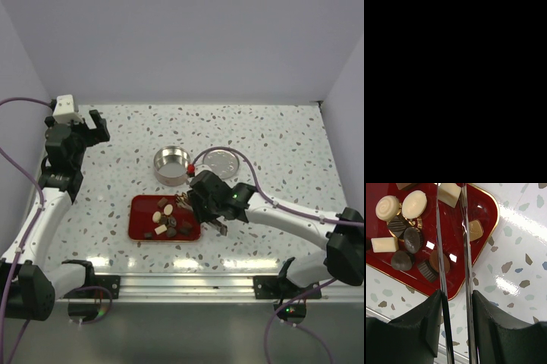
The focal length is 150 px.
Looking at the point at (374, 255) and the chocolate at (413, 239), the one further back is the point at (374, 255).
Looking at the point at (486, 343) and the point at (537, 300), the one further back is the point at (537, 300).
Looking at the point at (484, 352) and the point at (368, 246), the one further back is the point at (368, 246).
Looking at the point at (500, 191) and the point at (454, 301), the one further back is the point at (454, 301).
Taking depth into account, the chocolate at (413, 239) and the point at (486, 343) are 17 centimeters apart.
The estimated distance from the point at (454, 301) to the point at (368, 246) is 16 centimeters.
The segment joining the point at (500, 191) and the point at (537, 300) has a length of 17 centimeters.
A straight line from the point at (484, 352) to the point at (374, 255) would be 23 centimeters long.
